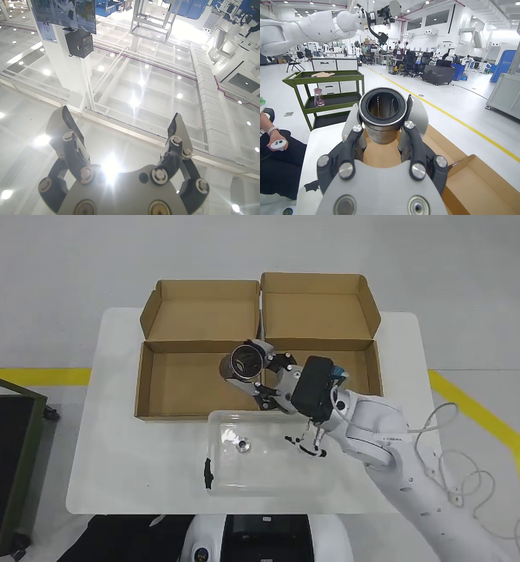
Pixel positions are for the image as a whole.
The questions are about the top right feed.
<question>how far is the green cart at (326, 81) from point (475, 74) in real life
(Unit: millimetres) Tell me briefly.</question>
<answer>Between point (475, 74) and the green cart at (326, 81), the distance is 6995 millimetres.</answer>
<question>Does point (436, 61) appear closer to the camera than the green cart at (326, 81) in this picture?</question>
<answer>No</answer>
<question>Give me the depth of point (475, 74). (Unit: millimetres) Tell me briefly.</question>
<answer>Point (475, 74) appears at a camera distance of 5017 millimetres.</answer>
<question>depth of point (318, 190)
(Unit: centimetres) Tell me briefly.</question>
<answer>Point (318, 190) sits 27.3 centimetres from the camera.</answer>
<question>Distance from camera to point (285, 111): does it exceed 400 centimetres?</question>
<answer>No</answer>
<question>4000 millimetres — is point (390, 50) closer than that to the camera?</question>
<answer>No</answer>
